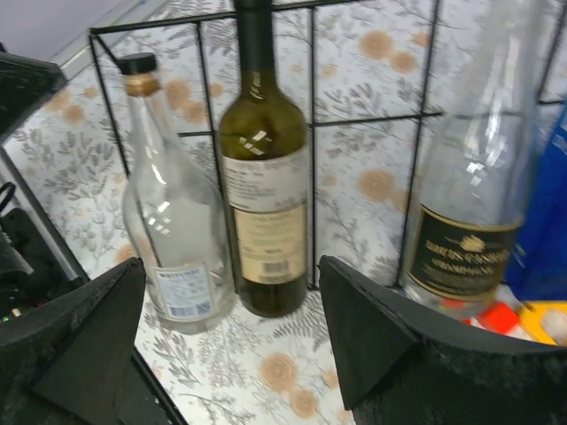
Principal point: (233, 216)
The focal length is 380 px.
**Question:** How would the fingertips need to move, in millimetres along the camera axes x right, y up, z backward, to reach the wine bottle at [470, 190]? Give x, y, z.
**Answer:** (182, 38, -140)

